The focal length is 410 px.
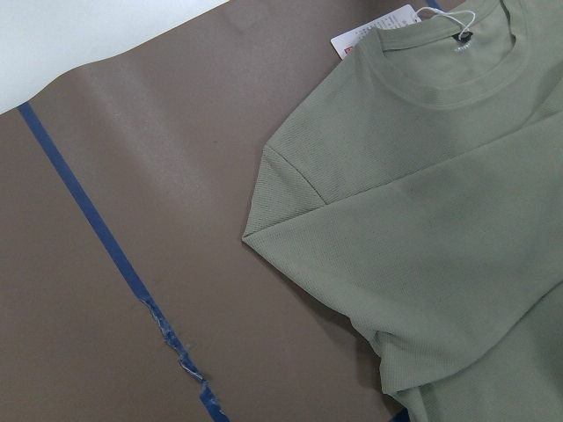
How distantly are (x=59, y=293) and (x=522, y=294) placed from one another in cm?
39.6

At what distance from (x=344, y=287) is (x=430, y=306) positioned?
0.08 m

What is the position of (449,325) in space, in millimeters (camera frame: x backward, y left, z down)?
(-353, -144, 97)

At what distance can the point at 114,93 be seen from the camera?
365 millimetres

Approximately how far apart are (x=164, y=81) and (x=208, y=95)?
0.04 metres

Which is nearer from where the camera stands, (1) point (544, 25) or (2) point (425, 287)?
(2) point (425, 287)

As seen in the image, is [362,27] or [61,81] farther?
[362,27]

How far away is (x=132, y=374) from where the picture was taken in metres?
0.32

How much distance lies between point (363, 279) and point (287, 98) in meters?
0.18

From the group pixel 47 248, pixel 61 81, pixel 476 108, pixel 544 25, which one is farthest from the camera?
pixel 544 25

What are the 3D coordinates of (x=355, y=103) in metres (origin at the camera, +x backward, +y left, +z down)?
(-0.393, -0.071, -0.106)

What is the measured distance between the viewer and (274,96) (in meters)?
0.39

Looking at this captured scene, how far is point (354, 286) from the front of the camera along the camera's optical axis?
1.164ft

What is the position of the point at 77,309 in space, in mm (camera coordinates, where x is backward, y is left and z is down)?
(-323, 161, 76)

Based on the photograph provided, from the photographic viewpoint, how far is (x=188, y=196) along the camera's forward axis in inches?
13.94

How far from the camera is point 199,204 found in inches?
13.93

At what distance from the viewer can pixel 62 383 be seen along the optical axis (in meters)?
0.31

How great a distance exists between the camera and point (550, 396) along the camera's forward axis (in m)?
0.36

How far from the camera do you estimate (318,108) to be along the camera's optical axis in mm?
386

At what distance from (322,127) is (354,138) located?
0.03 m

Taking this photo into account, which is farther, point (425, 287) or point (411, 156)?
point (411, 156)

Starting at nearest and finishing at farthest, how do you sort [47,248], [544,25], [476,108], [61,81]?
[47,248]
[61,81]
[476,108]
[544,25]

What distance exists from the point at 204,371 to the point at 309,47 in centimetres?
31.2
